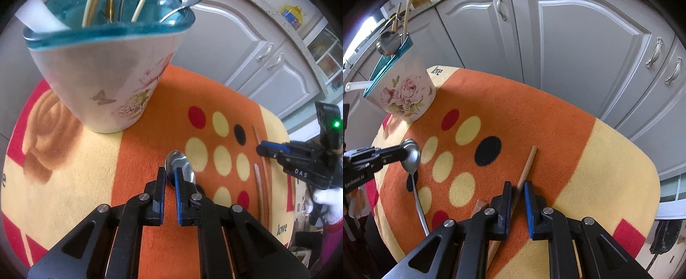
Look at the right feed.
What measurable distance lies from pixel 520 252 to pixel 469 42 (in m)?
0.758

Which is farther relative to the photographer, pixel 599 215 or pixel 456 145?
pixel 456 145

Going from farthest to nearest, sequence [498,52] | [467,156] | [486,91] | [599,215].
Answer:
[498,52]
[486,91]
[467,156]
[599,215]

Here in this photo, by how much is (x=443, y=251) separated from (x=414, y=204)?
14.3cm

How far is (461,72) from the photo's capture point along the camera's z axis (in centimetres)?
20.7

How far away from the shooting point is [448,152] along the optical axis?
0.152 meters

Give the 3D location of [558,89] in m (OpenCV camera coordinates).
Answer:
(0.170, -0.248, 0.464)

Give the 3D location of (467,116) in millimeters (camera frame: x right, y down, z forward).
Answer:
(-65, -47, 165)

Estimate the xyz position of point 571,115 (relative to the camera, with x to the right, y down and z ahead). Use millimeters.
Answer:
(67, -44, 145)

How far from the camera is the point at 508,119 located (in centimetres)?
15.4

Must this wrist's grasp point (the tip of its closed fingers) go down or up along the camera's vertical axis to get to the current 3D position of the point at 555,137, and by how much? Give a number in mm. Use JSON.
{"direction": "up", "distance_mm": 52}

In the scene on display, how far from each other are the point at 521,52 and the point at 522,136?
1.429 feet

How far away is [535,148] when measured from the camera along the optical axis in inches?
5.36

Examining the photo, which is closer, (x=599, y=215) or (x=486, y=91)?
(x=599, y=215)

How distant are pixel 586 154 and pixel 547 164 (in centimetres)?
4.6

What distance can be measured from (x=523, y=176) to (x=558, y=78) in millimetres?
434

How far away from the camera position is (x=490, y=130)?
0.500 feet

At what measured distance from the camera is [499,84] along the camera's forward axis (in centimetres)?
17.8

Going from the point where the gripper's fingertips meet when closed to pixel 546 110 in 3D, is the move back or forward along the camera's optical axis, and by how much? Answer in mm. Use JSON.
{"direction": "forward", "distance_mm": 22}

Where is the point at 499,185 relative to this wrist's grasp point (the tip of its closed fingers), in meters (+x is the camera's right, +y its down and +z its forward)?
(-0.018, -0.003, 0.002)

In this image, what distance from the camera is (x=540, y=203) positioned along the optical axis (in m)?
0.092

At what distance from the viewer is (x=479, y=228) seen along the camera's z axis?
2.51 inches

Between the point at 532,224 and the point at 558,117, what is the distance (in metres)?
0.120

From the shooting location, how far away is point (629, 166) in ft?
0.375

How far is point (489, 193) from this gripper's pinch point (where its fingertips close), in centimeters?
2.8

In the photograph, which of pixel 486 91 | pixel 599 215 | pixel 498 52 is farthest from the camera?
pixel 498 52
